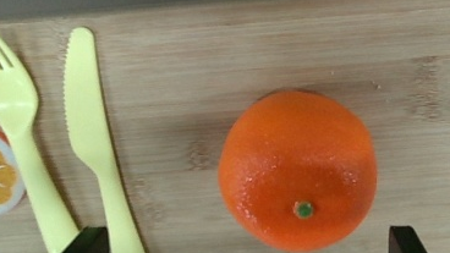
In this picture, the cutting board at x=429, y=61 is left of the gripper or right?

right

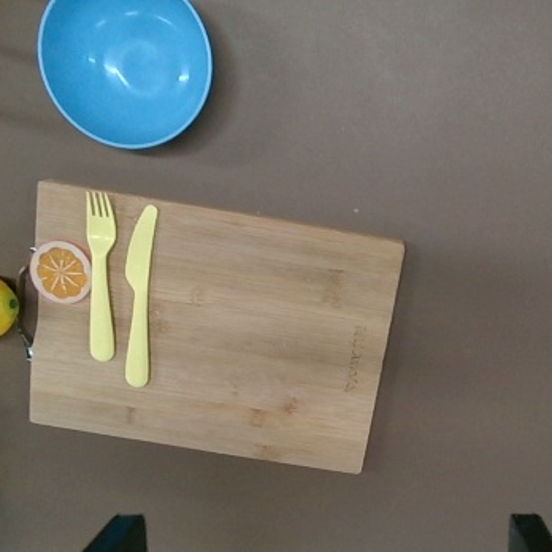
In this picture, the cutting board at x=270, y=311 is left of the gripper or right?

left

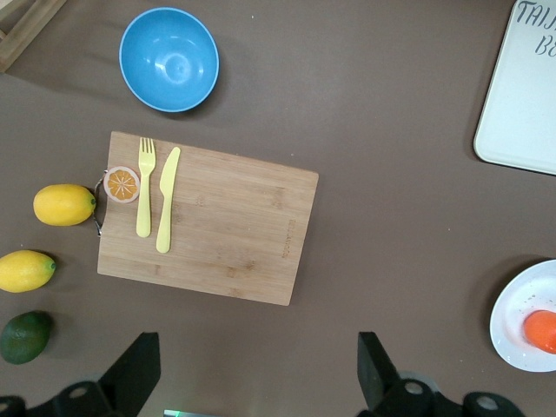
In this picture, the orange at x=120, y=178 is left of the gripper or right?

left

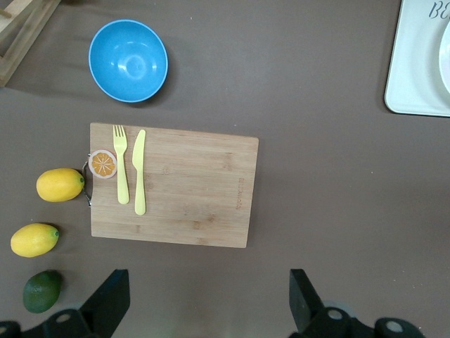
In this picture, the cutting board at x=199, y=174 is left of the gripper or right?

left

